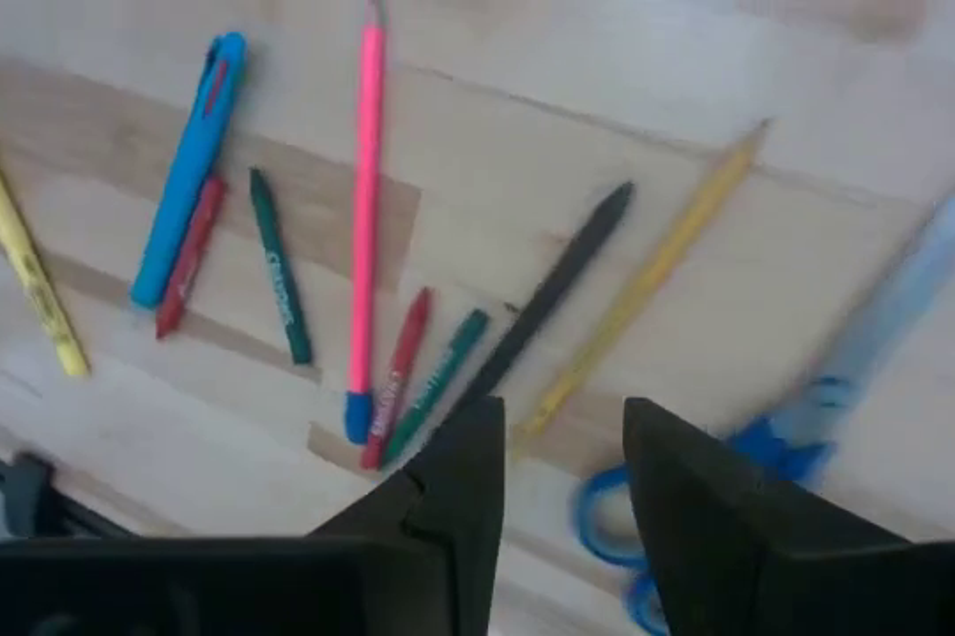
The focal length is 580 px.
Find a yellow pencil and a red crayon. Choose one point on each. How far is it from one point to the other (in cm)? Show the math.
Yellow pencil: at (653, 281), depth ≈ 20.8 cm
Red crayon: at (400, 370), depth ≈ 24.5 cm
Gap across the image ≈ 10.4 cm
Depth gap = 24.5 - 20.8 = 3.7 cm
Distance = √(gap across the image² + depth gap²) = √(10.4² + 3.7²) = 11.0 cm
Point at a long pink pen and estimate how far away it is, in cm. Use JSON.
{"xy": [368, 211], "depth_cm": 23.5}
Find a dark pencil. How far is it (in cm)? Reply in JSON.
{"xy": [542, 318], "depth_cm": 22.2}
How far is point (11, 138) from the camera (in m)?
0.290
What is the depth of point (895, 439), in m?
0.197
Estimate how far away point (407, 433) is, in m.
0.250
